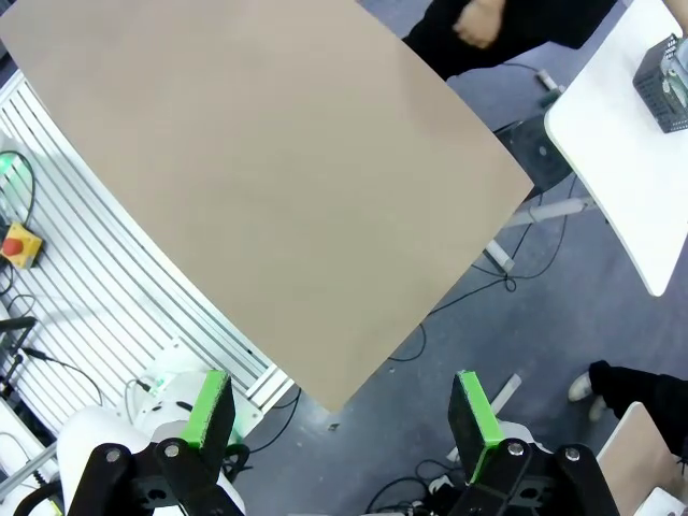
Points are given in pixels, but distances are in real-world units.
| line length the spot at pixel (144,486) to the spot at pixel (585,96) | 1.070 m |
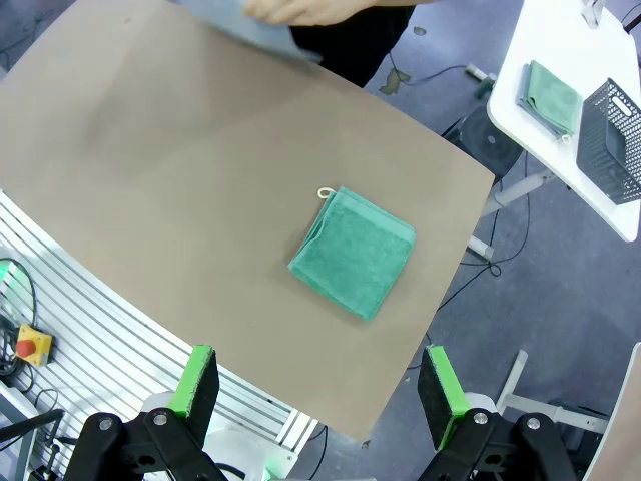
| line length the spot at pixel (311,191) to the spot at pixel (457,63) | 1.774 m |
